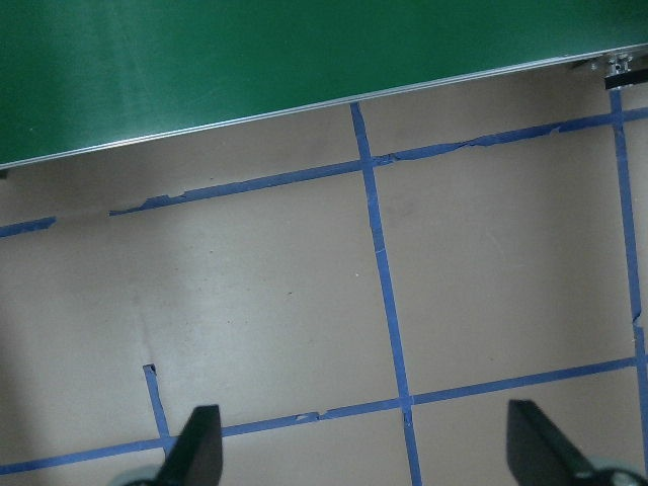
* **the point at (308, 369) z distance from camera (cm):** 47
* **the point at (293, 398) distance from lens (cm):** 47
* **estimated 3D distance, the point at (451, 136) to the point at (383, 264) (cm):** 14
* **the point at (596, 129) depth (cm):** 44
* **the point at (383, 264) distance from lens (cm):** 46
